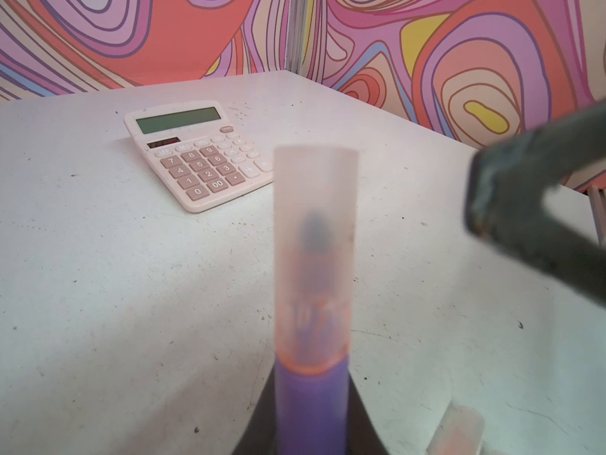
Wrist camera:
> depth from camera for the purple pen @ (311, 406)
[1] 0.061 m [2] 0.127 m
[1] 0.061 m
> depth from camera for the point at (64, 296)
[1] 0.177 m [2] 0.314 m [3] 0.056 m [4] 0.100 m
[1] 0.177 m
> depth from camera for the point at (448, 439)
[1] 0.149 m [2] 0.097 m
[1] 0.149 m
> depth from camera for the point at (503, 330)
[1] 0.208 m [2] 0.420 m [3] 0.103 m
[1] 0.208 m
